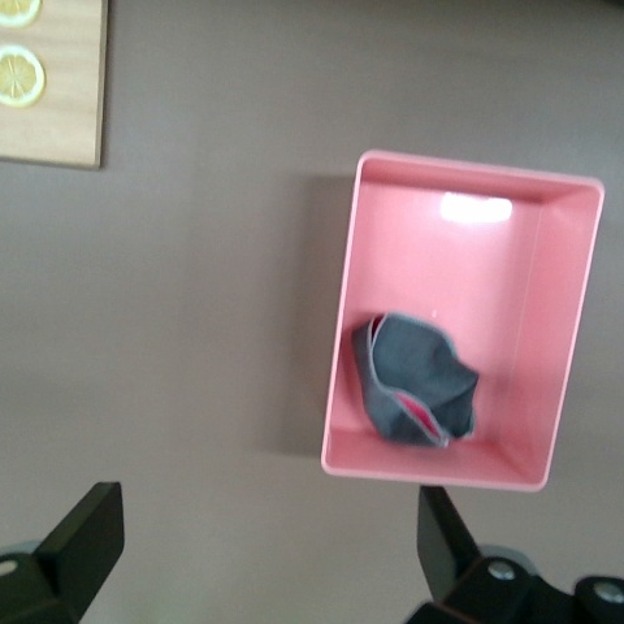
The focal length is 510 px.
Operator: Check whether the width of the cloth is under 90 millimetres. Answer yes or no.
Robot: no
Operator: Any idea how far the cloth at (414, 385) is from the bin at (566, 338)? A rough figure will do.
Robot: around 172 millimetres
